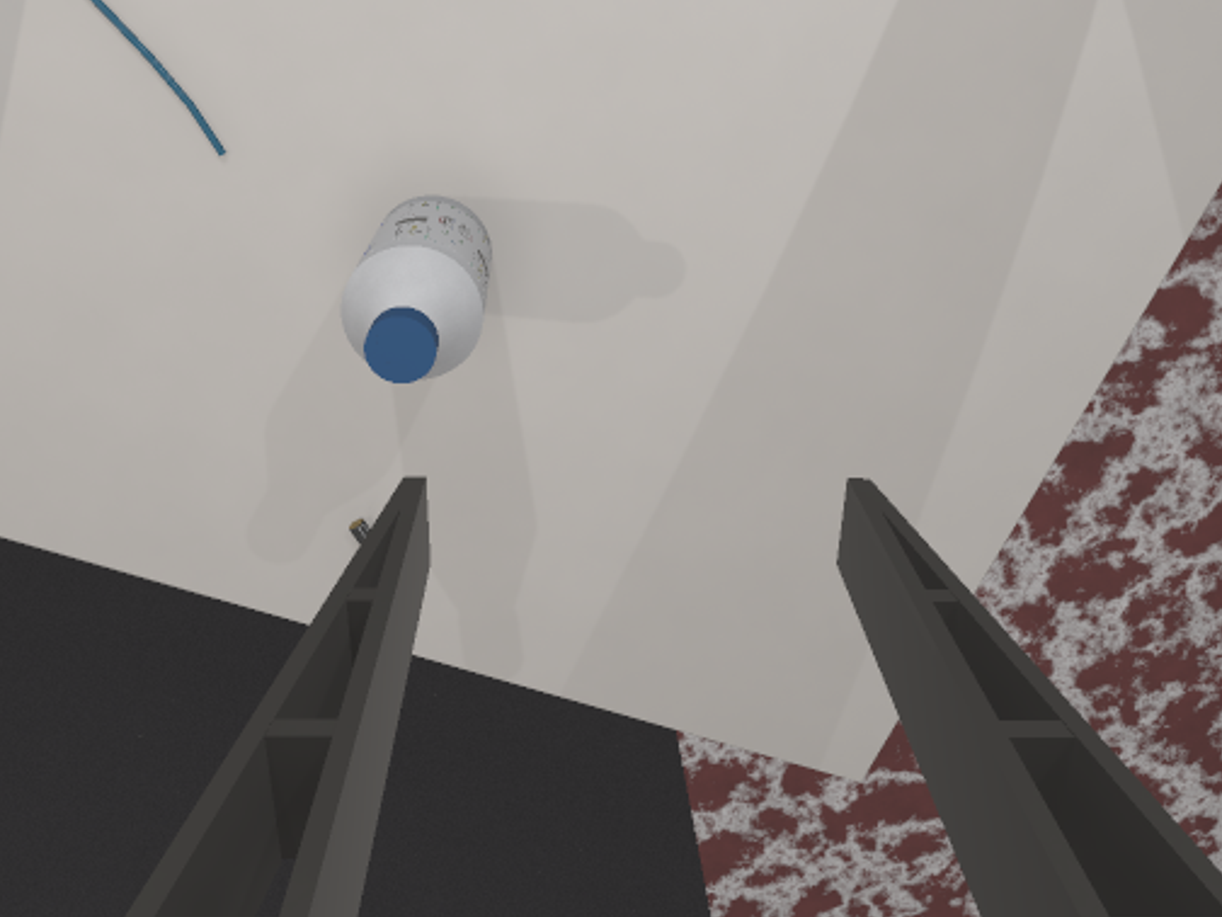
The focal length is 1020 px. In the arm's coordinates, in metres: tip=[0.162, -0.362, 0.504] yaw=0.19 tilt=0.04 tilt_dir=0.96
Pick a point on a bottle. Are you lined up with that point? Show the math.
Bottle: pixel (420, 289)
Where the gripper would land: (559, 110)
Offset right in the image ≈ -0.063 m
Offset up in the image ≈ -0.060 m
Image right, in the arm's axes = (cos(yaw), sin(yaw)) = (cos(0.19), sin(0.19)) = (0.982, 0.189)
Image up, in the arm's axes = (-sin(yaw), cos(yaw)) = (-0.189, 0.982)
Move = offset right × image right + offset up × image up = -0.063 × (0.982, 0.189) + (-0.060) × (-0.189, 0.982) = (-0.051, -0.071) m
Goal = tip + move = (0.162, -0.362) + (-0.051, -0.071) = (0.111, -0.433) m
Length of the move = √((-0.051)² + (-0.071)²) = 0.087 m
Lined up (within 0.02 m)? 0.087 ≥ 0.02, so no
